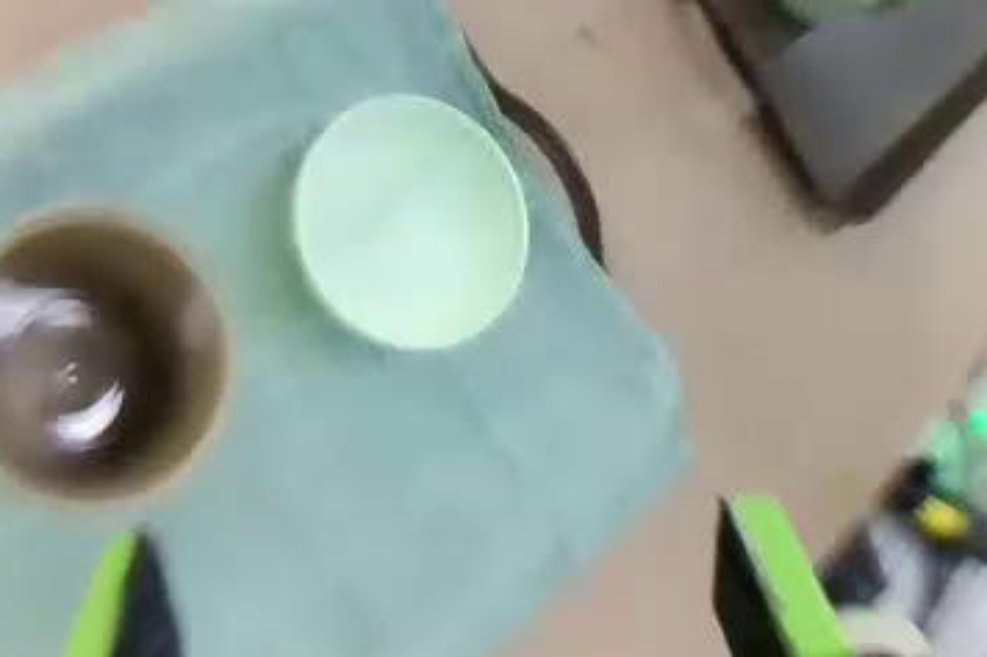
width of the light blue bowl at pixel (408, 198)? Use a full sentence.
Measured across, the light blue bowl at pixel (408, 198) comes to 11.1cm.
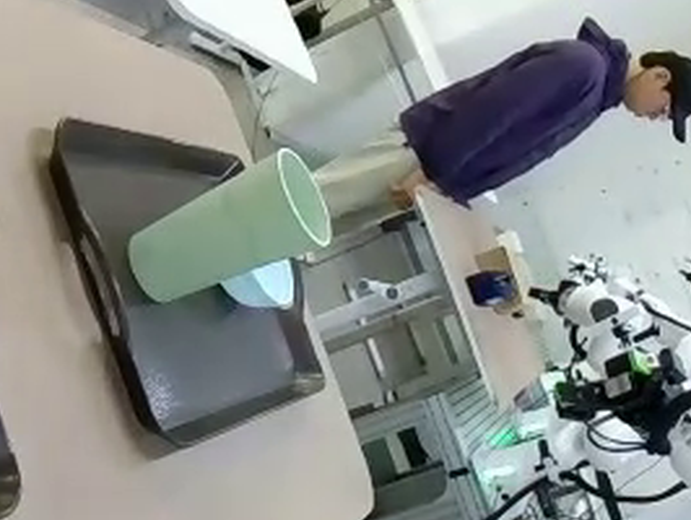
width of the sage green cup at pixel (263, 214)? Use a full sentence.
Measured across, the sage green cup at pixel (263, 214) comes to 7.2cm.
